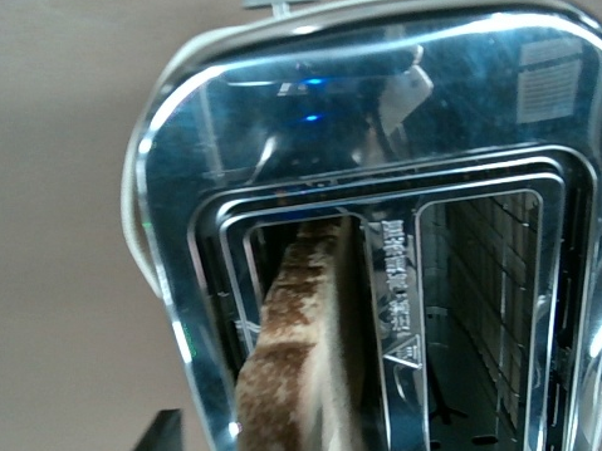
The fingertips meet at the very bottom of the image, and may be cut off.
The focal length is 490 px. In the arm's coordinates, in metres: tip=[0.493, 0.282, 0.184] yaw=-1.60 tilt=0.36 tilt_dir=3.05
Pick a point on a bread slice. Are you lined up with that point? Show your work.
Bread slice: pixel (301, 437)
Going straight down, the gripper lands at: (269, 431)
Error right in the image ≈ 0.011 m
Error up in the image ≈ 0.024 m
Image right, in the arm's axes = (cos(yaw), sin(yaw)) = (cos(-1.60), sin(-1.60)) = (-0.029, -1.000)
Image up, in the arm's axes = (-sin(yaw), cos(yaw)) = (1.000, -0.029)
Move = error right * image right + error up * image up = 0.011 * (-0.029, -1.000) + 0.024 * (1.000, -0.029) = (0.024, -0.012) m
New position = tip + move = (0.493, 0.282) + (0.024, -0.012) = (0.517, 0.270) m
Length of the move = sqrt(0.024^2 + (-0.012)^2) = 0.027 m
Lined up (within 0.02 m)? 0.027 >= 0.02, so no
